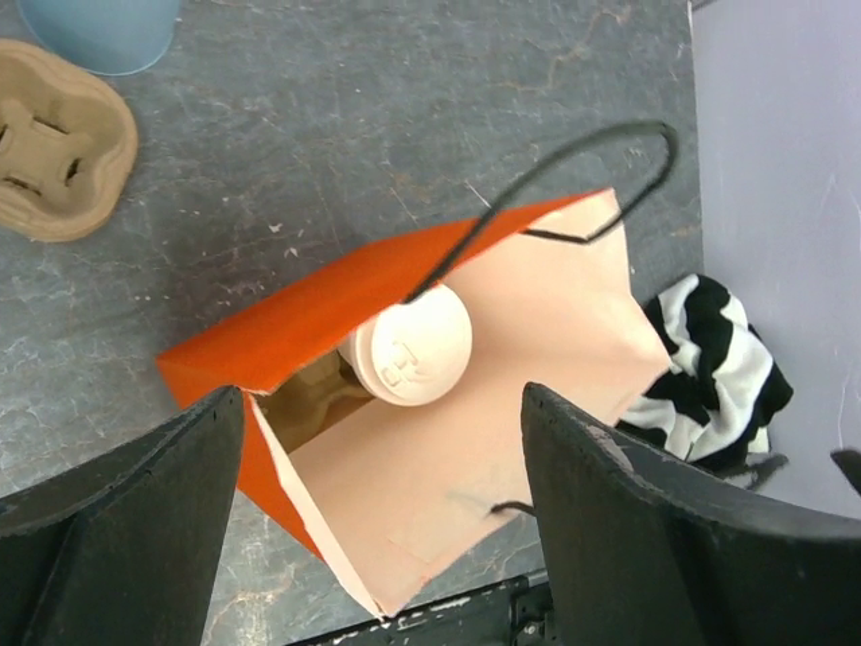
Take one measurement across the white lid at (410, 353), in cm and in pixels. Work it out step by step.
Actual size ≈ 8.7 cm
Edge pixels: (363, 385), (468, 317)
Apparent size = √((468 − 363)² + (385 − 317)²) = 125 px
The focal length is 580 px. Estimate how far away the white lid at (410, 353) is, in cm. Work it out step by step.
Distance from the camera = focal length × actual size / apparent size = 580 × 8.7 / 125 = 40.4 cm
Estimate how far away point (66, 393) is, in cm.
41.1
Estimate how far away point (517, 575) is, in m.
0.606
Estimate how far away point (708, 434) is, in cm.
63.8
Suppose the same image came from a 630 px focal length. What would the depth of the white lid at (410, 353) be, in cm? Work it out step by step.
Distance from the camera = focal length × actual size / apparent size = 630 × 8.7 / 125 = 43.8 cm
